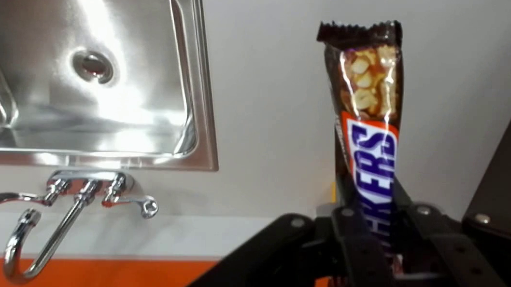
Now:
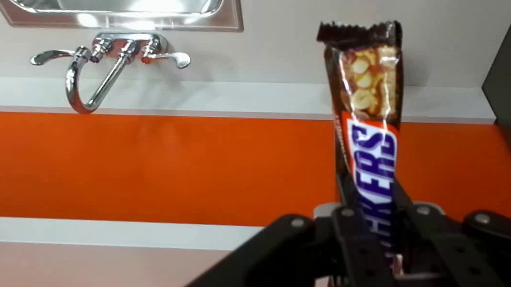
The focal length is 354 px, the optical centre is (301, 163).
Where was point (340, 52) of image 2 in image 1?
moved
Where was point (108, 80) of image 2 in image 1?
[60, 230]
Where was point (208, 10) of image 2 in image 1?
[180, 150]
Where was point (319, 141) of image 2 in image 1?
out of view
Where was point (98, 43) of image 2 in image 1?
[53, 183]
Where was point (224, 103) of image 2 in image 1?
[193, 244]
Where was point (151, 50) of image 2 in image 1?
[114, 192]
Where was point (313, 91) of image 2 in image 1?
hidden
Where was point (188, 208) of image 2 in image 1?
out of view
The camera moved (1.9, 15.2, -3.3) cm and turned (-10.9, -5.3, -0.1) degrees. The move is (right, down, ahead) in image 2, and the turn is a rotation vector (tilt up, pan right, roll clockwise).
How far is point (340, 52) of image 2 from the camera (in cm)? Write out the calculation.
Same point in image 1: it moved, so can't triangulate
Depth ~ 13.5 cm
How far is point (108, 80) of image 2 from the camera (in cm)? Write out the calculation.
Same point in image 1: (60, 230)
Lens distortion: small
With the camera's turn undone = (60, 230) rotated by (10.9, 5.3, 0.1) degrees = (109, 160)
Parallax in y = 160 - 80 = 80 px
Pixels from centre = 160 - 163 = -3 px
Depth = (focal length * move down - pixels from centre * move ahead) / parallax = (354 * 15.2 - (-3) * (-3.3)) / 80 = (5380.8 - 9.9) / 80 = 5370.9 / 80 = 67.1 cm
